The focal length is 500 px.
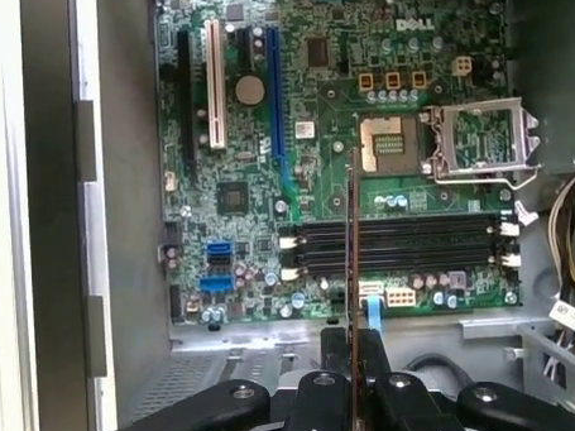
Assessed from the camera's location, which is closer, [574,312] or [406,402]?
[406,402]

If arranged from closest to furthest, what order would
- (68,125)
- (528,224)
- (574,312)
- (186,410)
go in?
(186,410) → (68,125) → (574,312) → (528,224)

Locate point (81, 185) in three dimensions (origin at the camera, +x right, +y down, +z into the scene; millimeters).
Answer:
(-80, -12, 198)

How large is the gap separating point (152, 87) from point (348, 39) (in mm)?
139

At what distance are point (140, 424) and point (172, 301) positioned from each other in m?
0.256

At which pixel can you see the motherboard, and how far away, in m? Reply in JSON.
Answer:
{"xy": [240, 202], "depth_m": 0.348}

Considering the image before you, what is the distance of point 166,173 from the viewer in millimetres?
346

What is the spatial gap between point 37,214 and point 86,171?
2.4 centimetres

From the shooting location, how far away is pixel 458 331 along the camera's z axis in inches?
14.16

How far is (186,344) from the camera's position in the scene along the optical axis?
14.24 inches

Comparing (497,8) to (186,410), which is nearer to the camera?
(186,410)

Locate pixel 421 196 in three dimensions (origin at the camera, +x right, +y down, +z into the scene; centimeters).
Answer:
(9.3, -1.3, 34.3)

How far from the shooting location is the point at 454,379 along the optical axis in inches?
14.17

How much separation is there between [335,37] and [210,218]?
0.153 meters

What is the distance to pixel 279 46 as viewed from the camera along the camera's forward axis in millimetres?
342

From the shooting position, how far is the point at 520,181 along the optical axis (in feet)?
1.050

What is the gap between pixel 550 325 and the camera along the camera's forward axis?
34.4cm

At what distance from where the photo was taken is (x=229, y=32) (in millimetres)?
341
